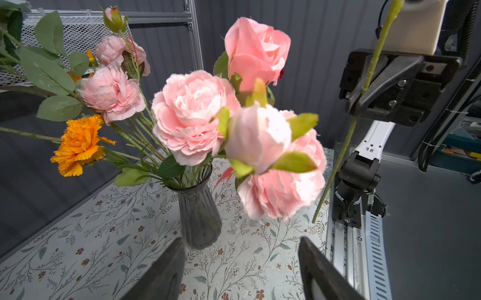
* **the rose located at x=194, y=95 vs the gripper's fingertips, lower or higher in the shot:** higher
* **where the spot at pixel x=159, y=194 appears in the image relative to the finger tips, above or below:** above
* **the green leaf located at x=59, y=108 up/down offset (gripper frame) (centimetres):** 3.6 up
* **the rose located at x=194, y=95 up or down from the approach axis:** up
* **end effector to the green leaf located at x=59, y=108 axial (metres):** 0.149
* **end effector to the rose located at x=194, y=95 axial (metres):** 0.062
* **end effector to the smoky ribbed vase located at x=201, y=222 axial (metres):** 0.204
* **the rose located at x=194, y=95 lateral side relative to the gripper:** left
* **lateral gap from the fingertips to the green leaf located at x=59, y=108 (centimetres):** 22.9 left
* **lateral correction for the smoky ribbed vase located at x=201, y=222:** left
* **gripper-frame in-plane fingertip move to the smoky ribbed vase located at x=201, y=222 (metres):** 0.087 left; 0.217 down
